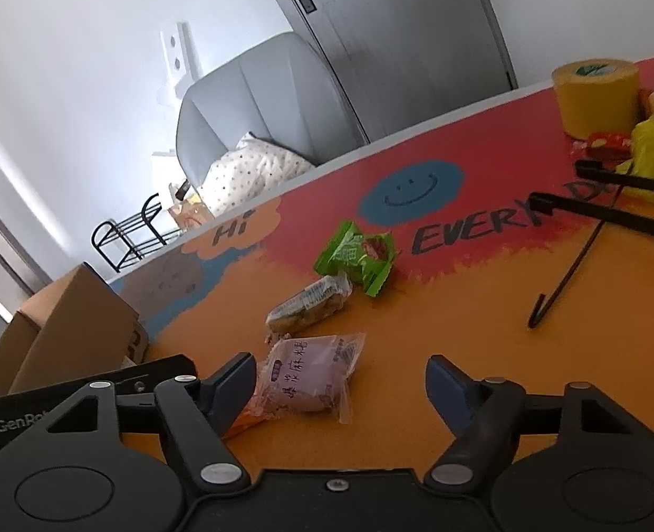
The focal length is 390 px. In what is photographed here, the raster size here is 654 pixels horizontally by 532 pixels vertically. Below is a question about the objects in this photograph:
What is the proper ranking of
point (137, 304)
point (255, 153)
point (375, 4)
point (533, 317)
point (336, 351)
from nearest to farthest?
point (533, 317), point (336, 351), point (137, 304), point (255, 153), point (375, 4)

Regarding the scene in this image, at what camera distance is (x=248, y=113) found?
963mm

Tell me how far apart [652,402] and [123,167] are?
2.403 m

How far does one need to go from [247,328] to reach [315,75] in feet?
2.357

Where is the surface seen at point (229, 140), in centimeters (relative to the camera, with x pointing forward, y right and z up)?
(98.5, -25.8, 33.1)

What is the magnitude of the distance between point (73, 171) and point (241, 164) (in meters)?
1.822

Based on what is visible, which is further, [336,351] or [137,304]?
[137,304]

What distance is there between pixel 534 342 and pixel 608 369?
0.136 ft

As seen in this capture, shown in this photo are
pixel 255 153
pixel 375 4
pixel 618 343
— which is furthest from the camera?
pixel 375 4

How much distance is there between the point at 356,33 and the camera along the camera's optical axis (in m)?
1.543

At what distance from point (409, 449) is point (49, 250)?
3.121m

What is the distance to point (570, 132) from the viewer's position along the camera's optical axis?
0.267 meters

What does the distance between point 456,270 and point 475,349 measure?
61 mm

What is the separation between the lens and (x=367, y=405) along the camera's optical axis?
0.193 meters

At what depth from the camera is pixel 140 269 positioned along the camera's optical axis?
0.519m

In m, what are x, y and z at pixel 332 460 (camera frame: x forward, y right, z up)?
(0.178, 0.002, -0.096)

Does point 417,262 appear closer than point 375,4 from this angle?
Yes

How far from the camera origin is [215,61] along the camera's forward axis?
164.1cm

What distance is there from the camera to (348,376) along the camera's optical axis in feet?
0.649

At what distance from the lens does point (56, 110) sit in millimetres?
1781

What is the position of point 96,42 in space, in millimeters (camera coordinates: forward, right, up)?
(1547, -1212, 1160)

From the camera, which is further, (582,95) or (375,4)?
(375,4)

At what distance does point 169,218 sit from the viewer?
190.6 centimetres
